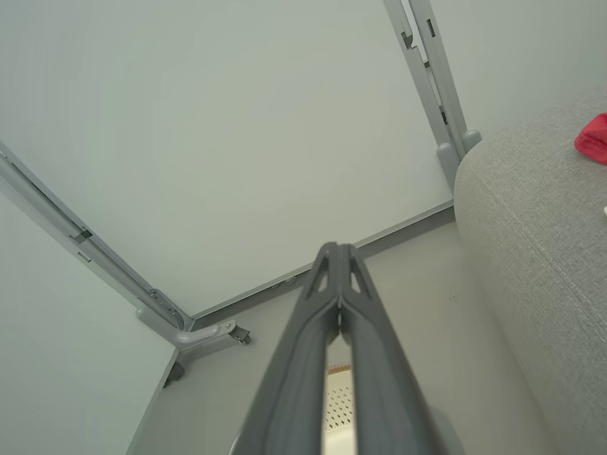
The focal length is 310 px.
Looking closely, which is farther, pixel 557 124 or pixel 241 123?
pixel 241 123

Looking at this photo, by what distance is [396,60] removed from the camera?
64.4 centimetres

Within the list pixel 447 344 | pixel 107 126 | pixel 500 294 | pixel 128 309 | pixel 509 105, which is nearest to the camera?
pixel 500 294

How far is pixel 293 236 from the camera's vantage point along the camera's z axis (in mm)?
887

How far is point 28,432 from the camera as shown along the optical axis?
0.599m

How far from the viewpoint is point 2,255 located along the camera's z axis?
0.679m

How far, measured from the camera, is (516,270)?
0.286 metres

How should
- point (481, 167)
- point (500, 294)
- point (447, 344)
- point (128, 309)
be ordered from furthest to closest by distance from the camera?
point (128, 309) > point (447, 344) > point (481, 167) > point (500, 294)

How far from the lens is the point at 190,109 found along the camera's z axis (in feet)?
2.399

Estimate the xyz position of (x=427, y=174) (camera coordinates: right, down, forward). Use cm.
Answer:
(31.3, -13.3, 76.4)

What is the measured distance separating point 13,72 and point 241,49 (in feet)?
1.721

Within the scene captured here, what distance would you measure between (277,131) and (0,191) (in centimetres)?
64.3

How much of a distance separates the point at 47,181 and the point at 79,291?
0.315 metres

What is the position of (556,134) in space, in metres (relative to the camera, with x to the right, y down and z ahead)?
(0.289, -0.107, 0.327)

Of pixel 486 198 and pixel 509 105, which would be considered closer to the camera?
pixel 486 198

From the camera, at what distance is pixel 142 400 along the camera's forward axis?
2.638 ft

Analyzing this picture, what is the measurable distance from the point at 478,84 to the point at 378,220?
39.9 cm

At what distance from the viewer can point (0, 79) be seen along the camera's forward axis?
71.6 centimetres

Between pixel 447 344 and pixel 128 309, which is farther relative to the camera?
pixel 128 309

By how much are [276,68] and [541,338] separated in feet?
2.182

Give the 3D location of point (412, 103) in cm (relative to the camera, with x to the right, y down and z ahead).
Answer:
(24.7, -28.1, 68.4)

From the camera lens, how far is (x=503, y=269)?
12.30 inches

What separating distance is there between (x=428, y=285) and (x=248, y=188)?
511mm
